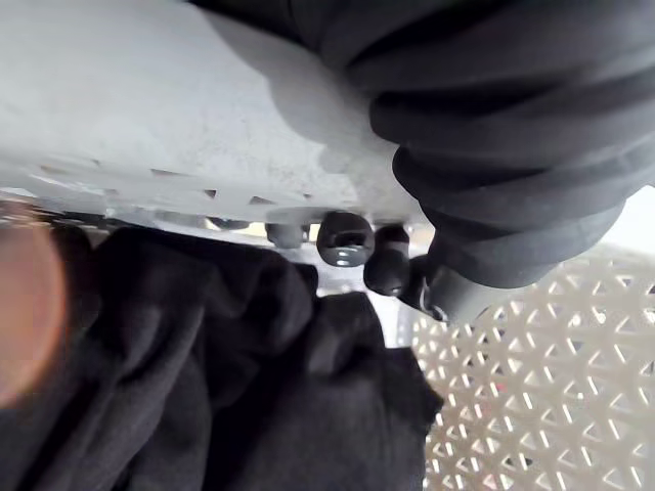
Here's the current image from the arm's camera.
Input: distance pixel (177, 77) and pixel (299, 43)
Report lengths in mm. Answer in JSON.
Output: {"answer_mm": 28}
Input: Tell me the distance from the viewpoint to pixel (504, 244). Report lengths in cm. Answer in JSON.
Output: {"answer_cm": 7.9}
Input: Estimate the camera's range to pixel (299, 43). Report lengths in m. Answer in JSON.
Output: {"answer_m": 0.061}
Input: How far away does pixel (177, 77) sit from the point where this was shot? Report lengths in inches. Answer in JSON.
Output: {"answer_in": 2.6}
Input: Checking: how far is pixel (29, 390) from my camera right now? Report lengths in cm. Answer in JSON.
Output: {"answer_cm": 9.4}
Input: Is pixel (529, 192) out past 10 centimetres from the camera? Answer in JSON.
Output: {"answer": false}
